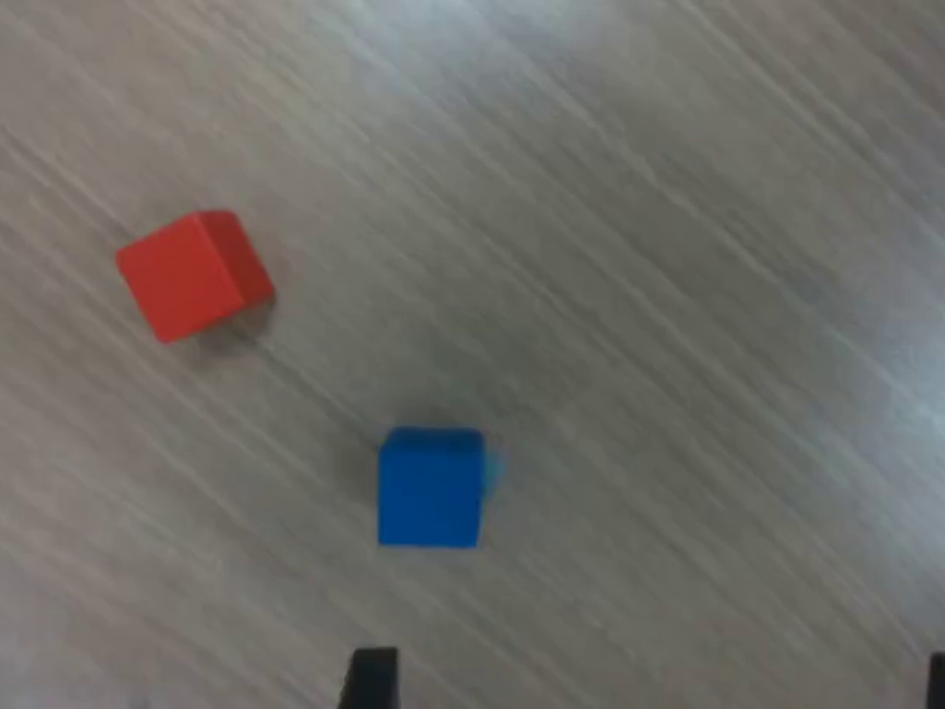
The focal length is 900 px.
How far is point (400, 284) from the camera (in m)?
0.247
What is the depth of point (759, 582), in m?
0.254
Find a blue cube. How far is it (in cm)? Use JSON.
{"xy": [431, 476], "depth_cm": 22.7}
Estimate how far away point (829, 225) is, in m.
0.238
